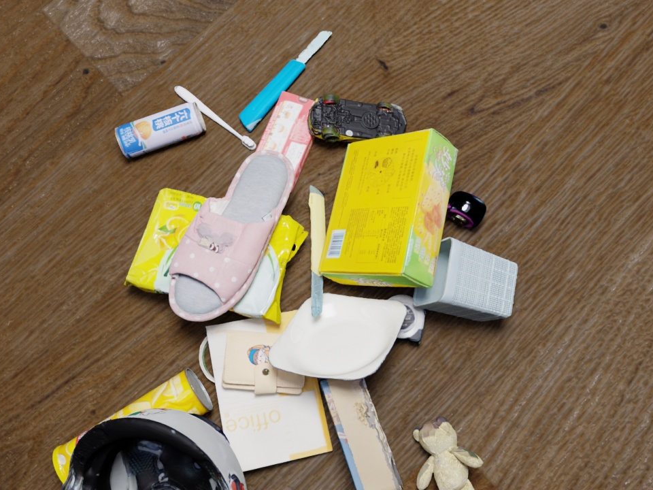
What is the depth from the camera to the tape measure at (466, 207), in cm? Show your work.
Edge pixels: (448, 203), (484, 216)
Physical size across the line of sight ~ 5.7 cm
Apparent size = sqrt((484 - 448)**2 + (216 - 203)**2) = 38 px
Focal length ~ 620 px
Depth = focal length * physical size / apparent size = 620 * 5.7 / 38 = 93.0 cm
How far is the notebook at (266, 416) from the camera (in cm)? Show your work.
Edge pixels: (243, 319), (279, 464)
Physical size across the line of sight ~ 21.1 cm
Apparent size = sqrt((279 - 243)**2 + (464 - 319)**2) = 149 px
Depth = focal length * physical size / apparent size = 620 * 21.1 / 149 = 87.8 cm
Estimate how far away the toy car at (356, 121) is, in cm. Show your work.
Edge pixels: (307, 119), (406, 119)
Physical size across the line of sight ~ 15.3 cm
Apparent size = 406 - 307 = 99 px
Depth = focal length * physical size / apparent size = 620 * 15.3 / 99 = 95.8 cm
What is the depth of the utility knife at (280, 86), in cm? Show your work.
Edge pixels: (324, 31), (243, 125)
Physical size across the line of sight ~ 20.3 cm
Apparent size = sqrt((324 - 243)**2 + (125 - 31)**2) = 124 px
Depth = focal length * physical size / apparent size = 620 * 20.3 / 124 = 101.5 cm
